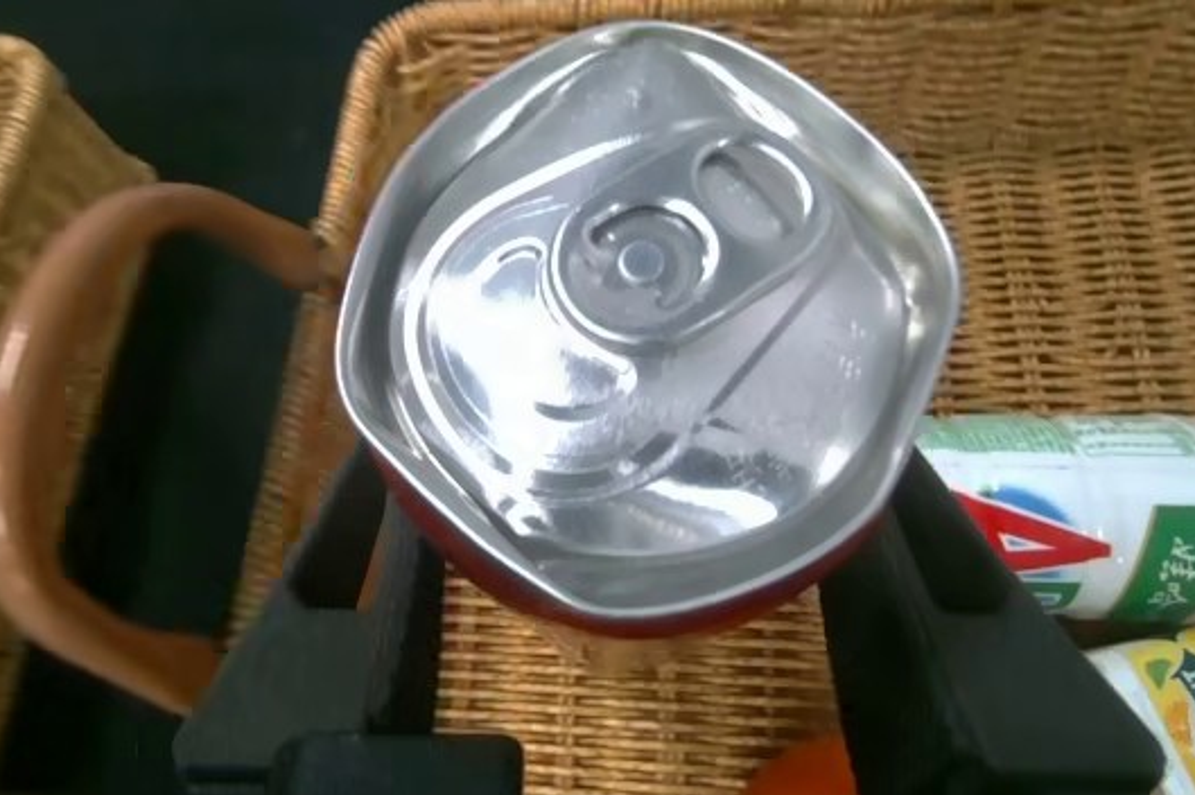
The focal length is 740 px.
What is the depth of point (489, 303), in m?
0.09
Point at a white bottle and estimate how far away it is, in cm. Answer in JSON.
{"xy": [1130, 509], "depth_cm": 16.4}
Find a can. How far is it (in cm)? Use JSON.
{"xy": [649, 308], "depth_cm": 8.6}
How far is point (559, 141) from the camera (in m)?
0.10
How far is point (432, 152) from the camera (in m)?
0.10
